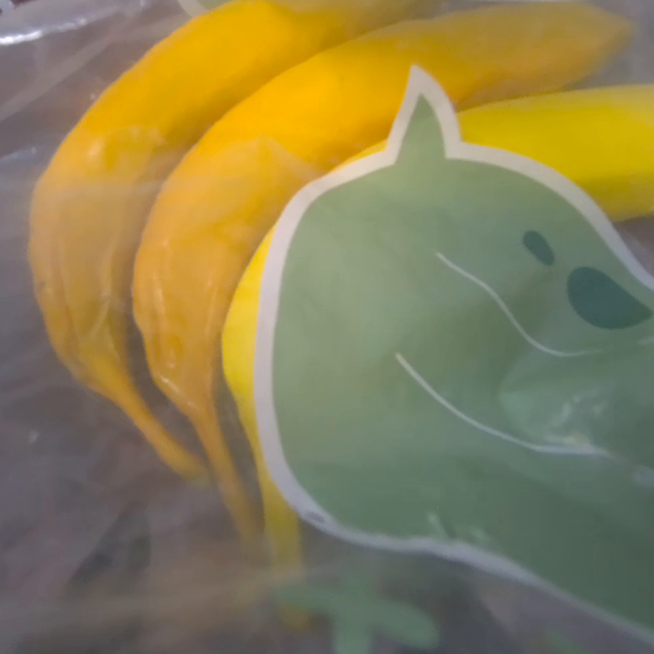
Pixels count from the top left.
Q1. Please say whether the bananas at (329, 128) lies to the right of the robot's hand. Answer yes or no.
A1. Yes

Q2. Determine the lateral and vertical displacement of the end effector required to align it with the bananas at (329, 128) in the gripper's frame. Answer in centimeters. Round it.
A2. Move the gripper 2 centimeters right and 6 centimeters up.

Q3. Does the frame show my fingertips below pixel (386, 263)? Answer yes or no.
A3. Yes.

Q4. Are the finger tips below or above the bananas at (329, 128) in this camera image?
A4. The finger tips appear below the bananas at (329, 128) in the camera image.

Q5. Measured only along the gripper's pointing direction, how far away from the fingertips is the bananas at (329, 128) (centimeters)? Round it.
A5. That'd be 7 centimeters.

